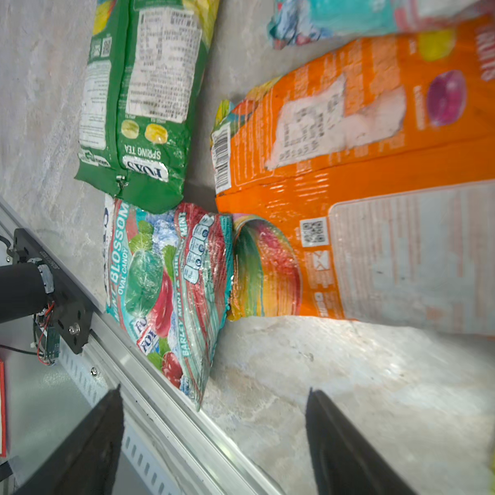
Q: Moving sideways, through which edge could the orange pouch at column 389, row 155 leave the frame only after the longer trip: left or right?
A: Left.
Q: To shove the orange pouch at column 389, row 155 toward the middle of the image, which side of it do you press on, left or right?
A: Right.
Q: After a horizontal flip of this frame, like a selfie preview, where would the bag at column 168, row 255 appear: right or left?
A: Right.
